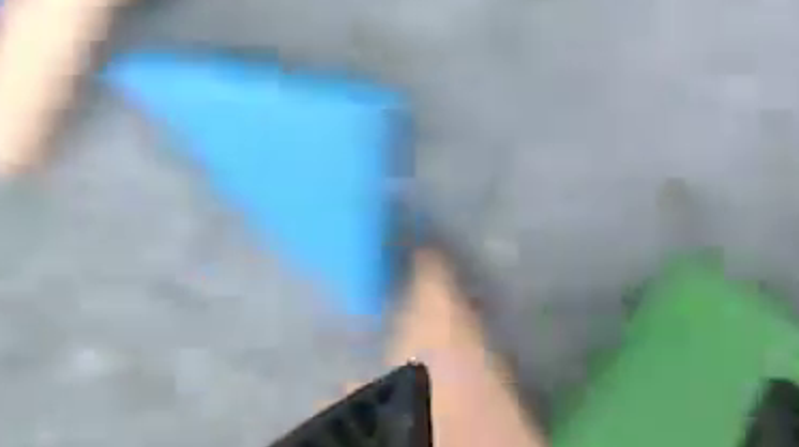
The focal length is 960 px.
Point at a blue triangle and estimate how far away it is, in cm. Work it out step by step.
Location: (300, 148)
Endpoints: (231, 204), (354, 82)
Span in the image = sqrt((354 - 231)**2 + (204 - 82)**2) = 173 px
True span ~ 2.3 cm
Depth = focal length * true span / span in the image = 960 * 2.3 / 173 = 12.8 cm
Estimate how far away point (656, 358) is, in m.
0.139
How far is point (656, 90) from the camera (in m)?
0.131
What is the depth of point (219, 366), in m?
0.145
